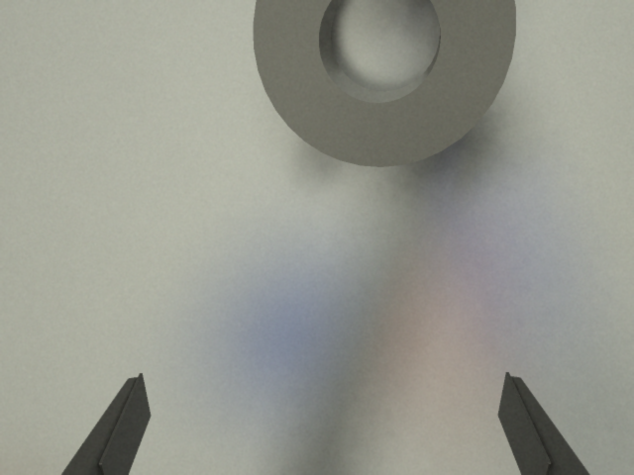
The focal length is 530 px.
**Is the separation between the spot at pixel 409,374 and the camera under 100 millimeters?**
no

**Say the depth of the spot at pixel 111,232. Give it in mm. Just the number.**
205

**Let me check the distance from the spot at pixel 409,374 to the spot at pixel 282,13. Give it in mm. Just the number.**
137

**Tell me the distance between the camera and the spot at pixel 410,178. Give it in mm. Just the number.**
173

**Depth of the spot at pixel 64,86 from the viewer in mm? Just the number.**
184

